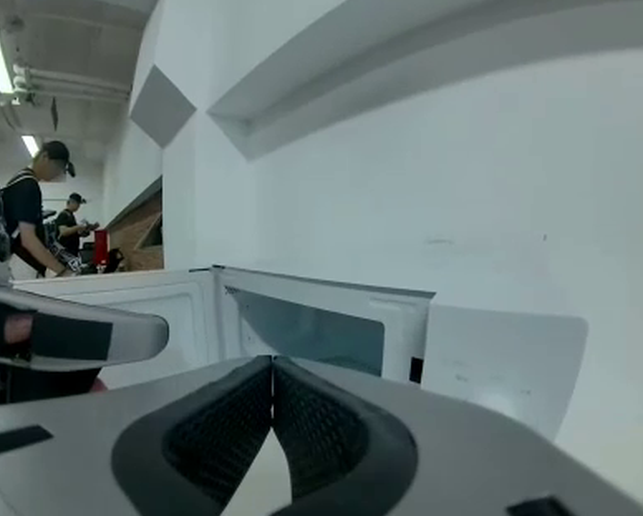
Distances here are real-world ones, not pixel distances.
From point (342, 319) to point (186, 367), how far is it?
0.33 metres

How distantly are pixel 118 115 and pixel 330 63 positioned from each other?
12.346 feet

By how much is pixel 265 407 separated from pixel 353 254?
48.2 centimetres

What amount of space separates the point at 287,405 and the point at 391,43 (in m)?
0.64

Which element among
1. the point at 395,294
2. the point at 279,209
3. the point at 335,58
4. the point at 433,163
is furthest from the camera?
the point at 279,209

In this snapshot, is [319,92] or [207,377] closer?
[207,377]

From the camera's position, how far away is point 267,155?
719 mm

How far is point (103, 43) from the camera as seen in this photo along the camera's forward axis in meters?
1.40

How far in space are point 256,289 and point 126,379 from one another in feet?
0.83

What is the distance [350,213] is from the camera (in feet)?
1.84

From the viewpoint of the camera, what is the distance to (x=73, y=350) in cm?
8.3

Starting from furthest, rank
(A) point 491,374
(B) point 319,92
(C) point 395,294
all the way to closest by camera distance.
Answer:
(B) point 319,92 > (C) point 395,294 > (A) point 491,374

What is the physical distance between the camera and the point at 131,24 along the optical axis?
1.32 meters

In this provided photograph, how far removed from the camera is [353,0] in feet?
1.04

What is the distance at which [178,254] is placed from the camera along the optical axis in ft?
2.58

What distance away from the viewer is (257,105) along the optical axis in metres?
0.67

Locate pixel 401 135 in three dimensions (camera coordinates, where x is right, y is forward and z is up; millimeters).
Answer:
(167, 463, 240)

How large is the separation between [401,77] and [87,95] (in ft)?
10.98

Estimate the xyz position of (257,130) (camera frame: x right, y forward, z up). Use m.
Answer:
(-0.202, 0.737, 0.419)

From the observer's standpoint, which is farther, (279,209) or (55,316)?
(279,209)

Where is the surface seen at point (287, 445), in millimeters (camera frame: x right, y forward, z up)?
(-12, 96, -81)

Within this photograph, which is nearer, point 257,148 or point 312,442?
point 312,442

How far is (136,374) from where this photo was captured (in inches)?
12.11
